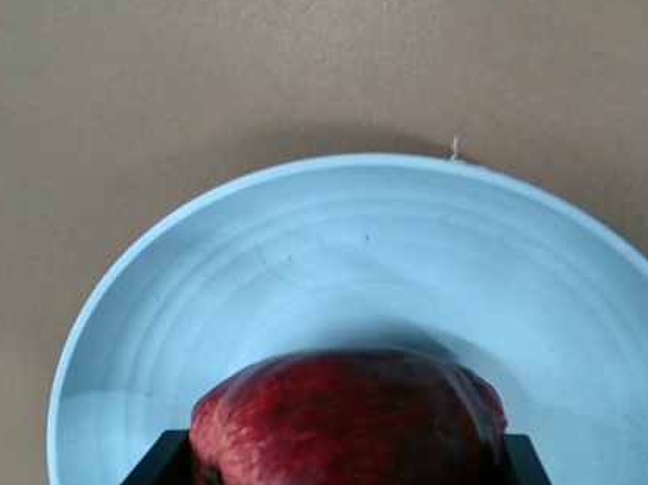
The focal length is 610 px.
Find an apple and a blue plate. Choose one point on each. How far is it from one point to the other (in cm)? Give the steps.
Apple: pixel (342, 462), depth ~ 12.5 cm
Blue plate: pixel (426, 254), depth ~ 17.1 cm
Gap in the image plane ~ 4.7 cm
Depth gap = 17.1 - 12.5 = 4.6 cm
Total distance = sqrt(gap in the image plane**2 + depth gap**2) = sqrt(4.7**2 + 4.6**2) = 6.6 cm
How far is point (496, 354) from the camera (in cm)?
17.8
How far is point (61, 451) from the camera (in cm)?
17.9
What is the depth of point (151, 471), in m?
0.131
